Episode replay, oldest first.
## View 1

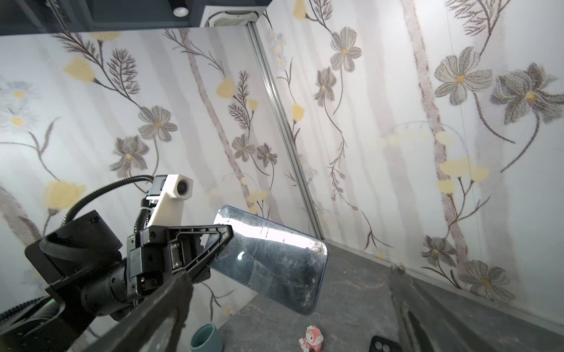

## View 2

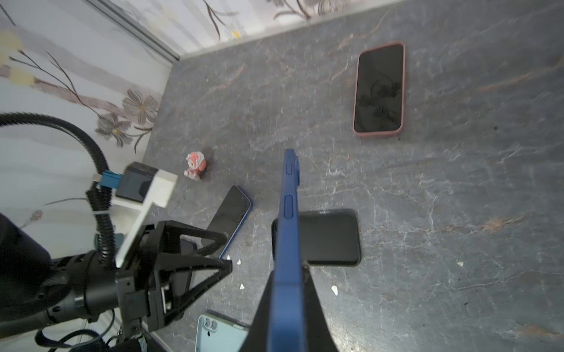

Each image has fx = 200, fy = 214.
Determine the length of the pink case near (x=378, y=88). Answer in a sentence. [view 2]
The estimate for the length of the pink case near (x=378, y=88) is 15.0 cm.
